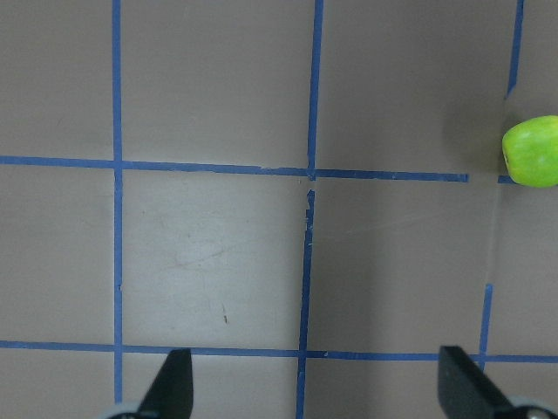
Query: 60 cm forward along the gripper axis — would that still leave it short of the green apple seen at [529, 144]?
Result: No
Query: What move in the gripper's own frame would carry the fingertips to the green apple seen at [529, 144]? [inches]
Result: Right 10.4 in, then up 3.9 in, then forward 12.2 in
